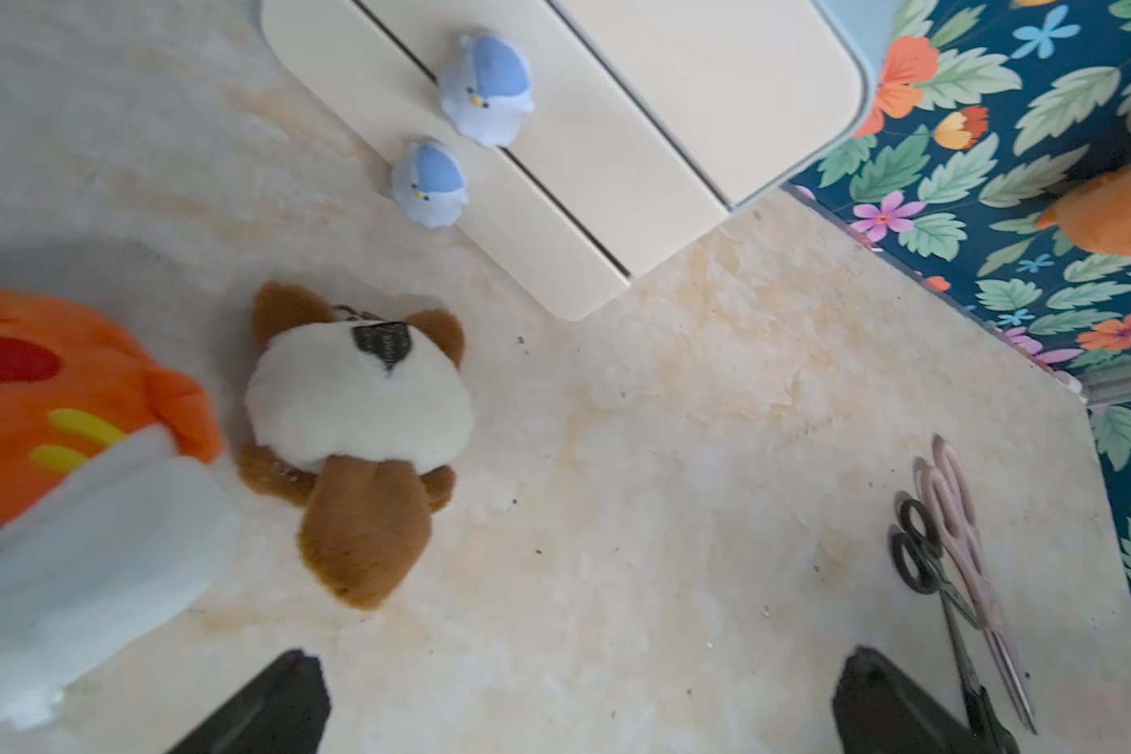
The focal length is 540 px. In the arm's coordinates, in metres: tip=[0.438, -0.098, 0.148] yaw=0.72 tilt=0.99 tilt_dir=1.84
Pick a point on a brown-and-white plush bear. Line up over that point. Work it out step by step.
Brown-and-white plush bear: at (359, 399)
Going straight down, the gripper lands at: (392, 638)
Offset right in the picture ≈ -0.030 m
Offset up in the picture ≈ 0.069 m
Picture right, in the arm's axes = (cos(yaw), sin(yaw)) = (cos(0.72), sin(0.72)) = (0.752, 0.659)
Picture up, in the arm's axes = (-sin(yaw), cos(yaw)) = (-0.659, 0.752)
Move = offset right × picture right + offset up × picture up = -0.030 × (0.752, 0.659) + 0.069 × (-0.659, 0.752) = (-0.068, 0.032) m
New position = tip + move = (0.438, -0.098) + (-0.068, 0.032) = (0.370, -0.066) m
Length of the move = √((-0.068)² + 0.032²) = 0.075 m
Already lined up (within 0.02 m)? 0.075 ≥ 0.02, so no
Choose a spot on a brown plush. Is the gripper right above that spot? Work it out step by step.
Brown plush: at (369, 504)
Going straight down, the gripper lands at: (392, 638)
Offset right in the picture ≈ -0.022 m
Offset up in the picture ≈ 0.038 m
Picture right, in the arm's axes = (cos(yaw), sin(yaw)) = (cos(0.72), sin(0.72)) = (0.752, 0.659)
Picture up, in the arm's axes = (-sin(yaw), cos(yaw)) = (-0.659, 0.752)
Move = offset right × picture right + offset up × picture up = -0.022 × (0.752, 0.659) + 0.038 × (-0.659, 0.752) = (-0.042, 0.014) m
New position = tip + move = (0.438, -0.098) + (-0.042, 0.014) = (0.396, -0.084) m
Length of the move = √((-0.042)² + 0.014²) = 0.044 m
Lined up (within 0.02 m)? 0.044 ≥ 0.02, so no
